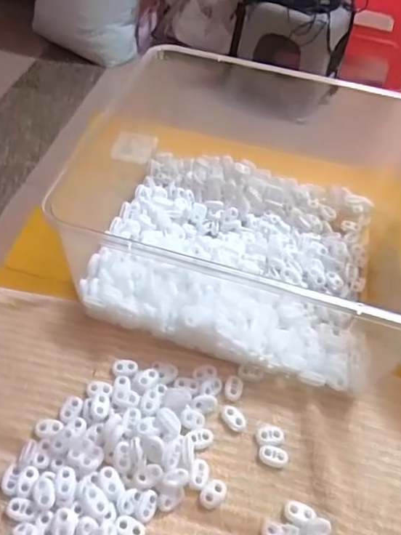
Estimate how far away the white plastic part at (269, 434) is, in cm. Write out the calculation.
Endpoints: (255, 435), (284, 435)
Actual size ≈ 2.4 cm
Size in pixels = 284 − 255 = 29 px
Focal length ≈ 510 px
Distance = focal length × actual size / size in pixels = 510 × 2.4 / 29 = 42.2 cm
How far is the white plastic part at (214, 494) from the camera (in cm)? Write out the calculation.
Endpoints: (213, 479), (213, 509)
Actual size ≈ 2.2 cm
Size in pixels = 509 − 479 = 30 px
Distance = focal length × actual size / size in pixels = 510 × 2.2 / 30 = 37.4 cm
